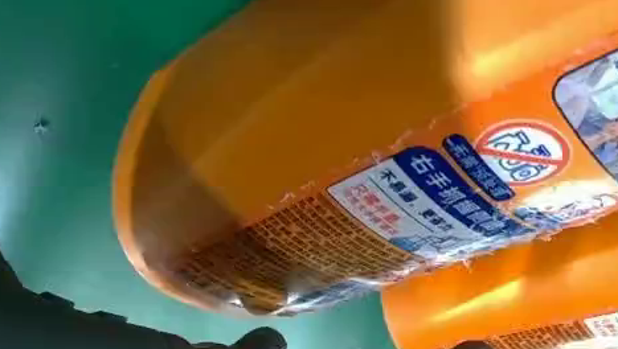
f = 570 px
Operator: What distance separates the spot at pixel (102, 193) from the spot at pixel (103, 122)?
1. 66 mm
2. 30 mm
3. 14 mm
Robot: 1.
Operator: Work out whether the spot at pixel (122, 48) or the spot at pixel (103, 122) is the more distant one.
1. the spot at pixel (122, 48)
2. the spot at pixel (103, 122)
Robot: 2.
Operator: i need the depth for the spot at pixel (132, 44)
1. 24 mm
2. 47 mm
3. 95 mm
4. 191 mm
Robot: 4.
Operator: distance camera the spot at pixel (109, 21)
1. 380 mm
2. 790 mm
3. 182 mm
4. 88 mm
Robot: 3.
